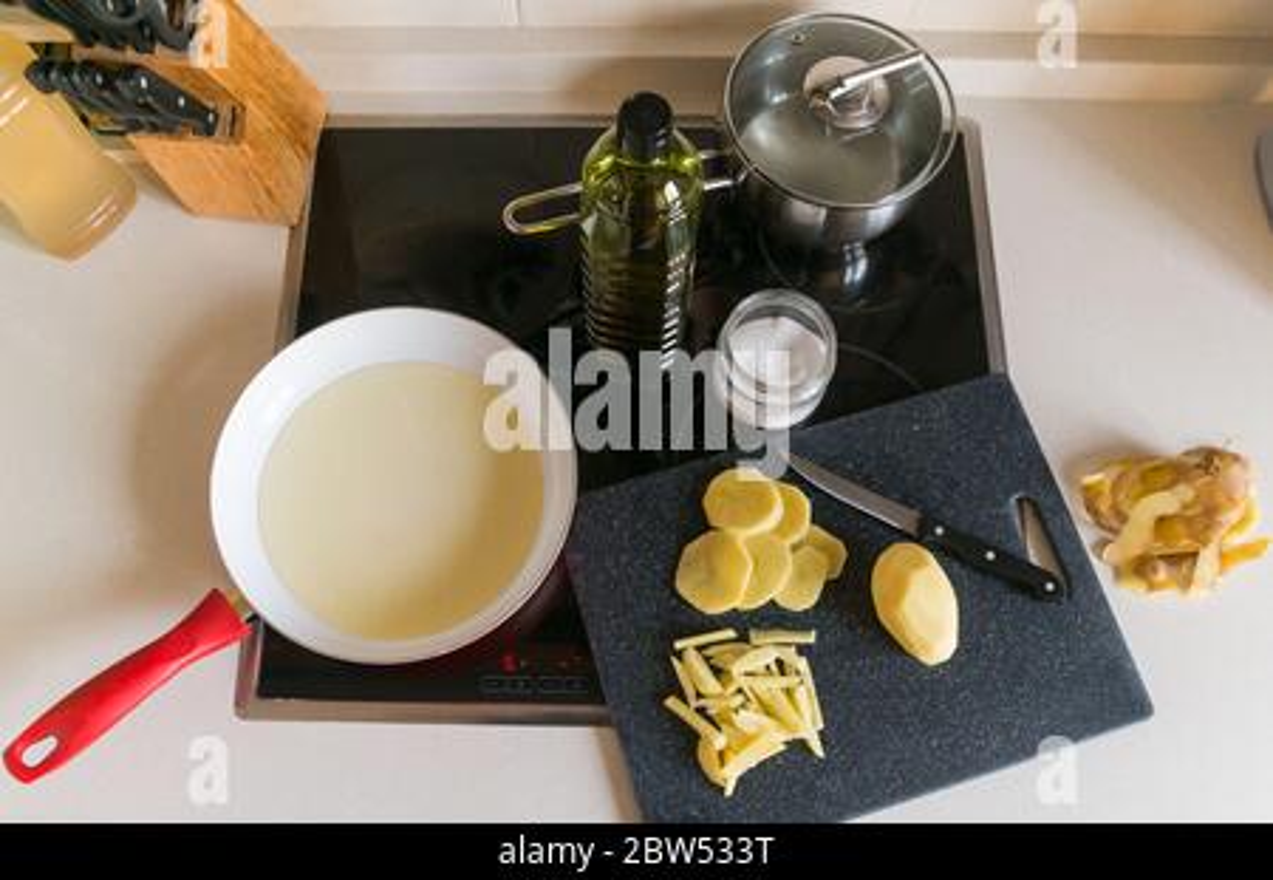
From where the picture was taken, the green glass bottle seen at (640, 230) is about 113.7 cm away.
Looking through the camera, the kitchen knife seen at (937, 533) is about 115.2 cm away.
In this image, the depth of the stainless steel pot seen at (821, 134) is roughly 120.0 cm.
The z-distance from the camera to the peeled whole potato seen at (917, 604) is 111.6 cm.
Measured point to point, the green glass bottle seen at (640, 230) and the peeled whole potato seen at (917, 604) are 30.9 cm apart.
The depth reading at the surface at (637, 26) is 126.6 cm.
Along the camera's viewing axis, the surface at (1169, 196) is 128.4 cm out.
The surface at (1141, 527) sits 114.6 cm from the camera.
